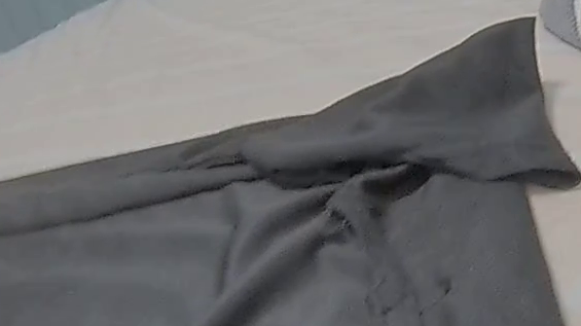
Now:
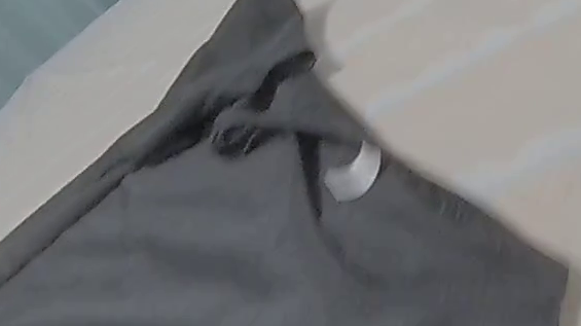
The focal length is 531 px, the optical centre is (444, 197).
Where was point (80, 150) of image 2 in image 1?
[169, 111]
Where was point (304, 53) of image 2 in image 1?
[565, 153]
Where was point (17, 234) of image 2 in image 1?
[58, 182]
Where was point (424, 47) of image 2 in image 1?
out of view
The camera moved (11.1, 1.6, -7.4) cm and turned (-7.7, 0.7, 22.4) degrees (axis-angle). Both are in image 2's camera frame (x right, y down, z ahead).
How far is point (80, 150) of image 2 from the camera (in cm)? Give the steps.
Same point in image 1: (169, 111)
Lens distortion: too large to triangulate
Depth by eye ≈ 44.4 cm
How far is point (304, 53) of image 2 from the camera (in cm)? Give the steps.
Same point in image 1: (565, 153)
Lens distortion: small
Corrected for the turn = (565, 153) rotated by (7.7, -0.7, -22.4) degrees = (521, 39)
Shift in x = 521 - 304 = 217 px
Pixels from centre = 521 - 444 = 77 px
Depth = (focal length * move right - pixels from centre * move ahead) / shift = (531 * 11.1 - 77 * (-7.4)) / 217 = (5894.1 - (-569.8)) / 217 = 6463.9 / 217 = 29.8 cm
